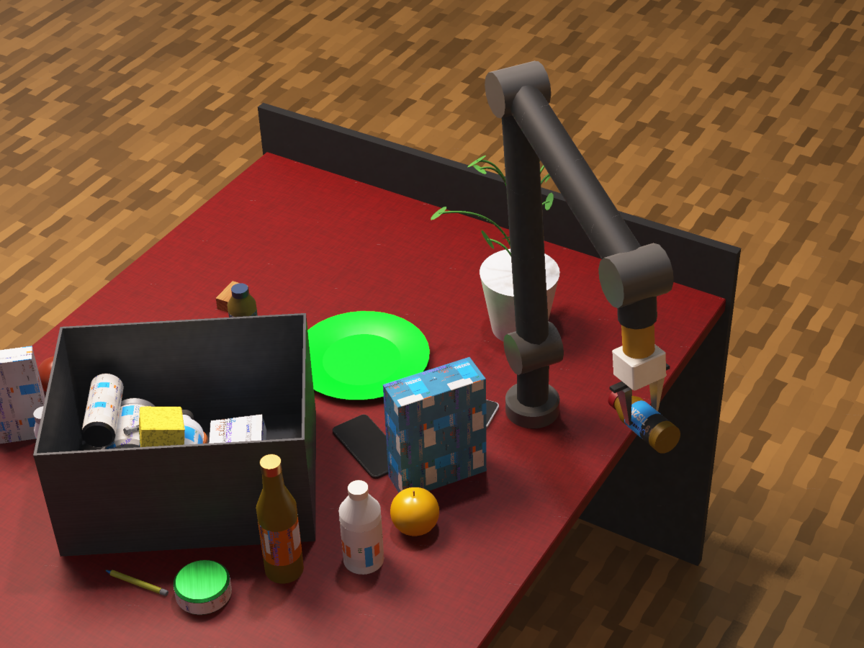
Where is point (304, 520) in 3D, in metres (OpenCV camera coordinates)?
(-0.197, 0.305, 2.369)

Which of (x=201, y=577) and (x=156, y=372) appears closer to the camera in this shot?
(x=201, y=577)

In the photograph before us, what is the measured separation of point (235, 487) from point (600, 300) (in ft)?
2.833

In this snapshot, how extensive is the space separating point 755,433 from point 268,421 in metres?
1.457

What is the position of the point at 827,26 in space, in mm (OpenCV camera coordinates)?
(1334, -1004, 5142)

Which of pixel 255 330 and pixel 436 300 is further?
pixel 436 300

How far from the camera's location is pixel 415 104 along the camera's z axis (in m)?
4.820

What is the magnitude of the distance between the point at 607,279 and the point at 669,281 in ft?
0.272

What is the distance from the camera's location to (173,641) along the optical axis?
7.393 ft

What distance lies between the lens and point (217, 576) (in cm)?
230.3

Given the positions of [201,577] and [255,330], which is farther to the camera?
[255,330]

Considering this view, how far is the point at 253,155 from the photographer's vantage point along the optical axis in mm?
4619

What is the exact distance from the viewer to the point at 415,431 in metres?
2.384

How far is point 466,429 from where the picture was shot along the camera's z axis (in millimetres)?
2430

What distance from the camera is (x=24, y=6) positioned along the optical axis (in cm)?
540.6

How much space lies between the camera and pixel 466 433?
95.91 inches

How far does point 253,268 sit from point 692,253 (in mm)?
839
